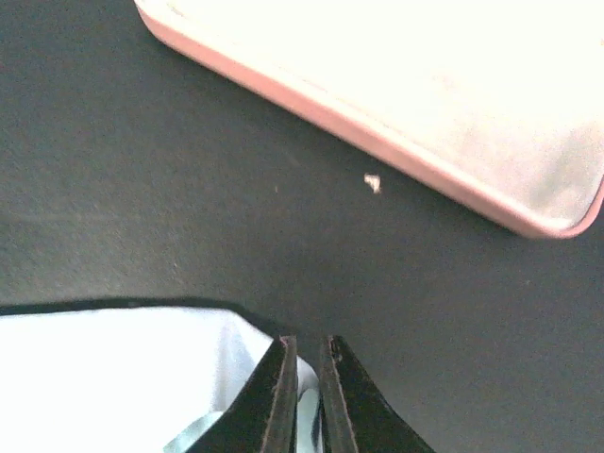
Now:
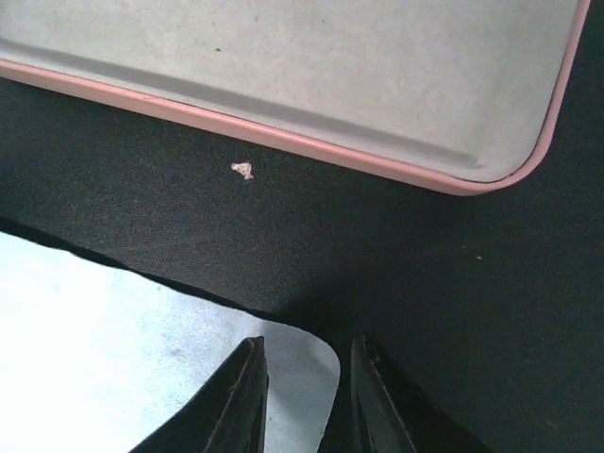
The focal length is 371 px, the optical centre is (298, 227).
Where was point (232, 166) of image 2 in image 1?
[365, 177]
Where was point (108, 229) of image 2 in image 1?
[241, 208]
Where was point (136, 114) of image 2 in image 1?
[284, 112]
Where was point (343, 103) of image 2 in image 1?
[456, 149]
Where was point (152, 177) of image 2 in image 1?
[291, 171]
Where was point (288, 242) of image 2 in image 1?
[397, 248]
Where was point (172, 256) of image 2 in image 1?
[298, 243]
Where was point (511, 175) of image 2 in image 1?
[569, 230]
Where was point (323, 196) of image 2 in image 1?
[429, 218]
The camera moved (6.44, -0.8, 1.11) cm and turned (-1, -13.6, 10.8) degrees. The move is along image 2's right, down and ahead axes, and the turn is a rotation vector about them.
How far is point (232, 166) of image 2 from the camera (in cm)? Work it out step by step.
In image 1: (365, 177)
Lens distortion: small
Corrected for the turn = (365, 177) rotated by (1, 13.6, -10.8) degrees = (449, 145)
Shift in x = 449 - 232 = 217 px
Pixels from centre = 449 - 298 = 151 px
Depth = (focal length * move right - pixels from centre * move ahead) / shift = (371 * 6.44 - 151 * 1.11) / 217 = (2389.24 - 167.61) / 217 = 2221.63 / 217 = 10.2 cm
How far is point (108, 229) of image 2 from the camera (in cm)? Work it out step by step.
In image 1: (241, 208)
Lens distortion: small
Corrected for the turn = (241, 208) rotated by (1, 13.6, -10.8) degrees = (326, 204)
Shift in x = 326 - 108 = 218 px
Pixels from centre = 326 - 298 = 28 px
Depth = (focal length * move right - pixels from centre * move ahead) / shift = (371 * 6.44 - 28 * 1.11) / 218 = (2389.24 - 31.08) / 218 = 2358.16 / 218 = 10.8 cm
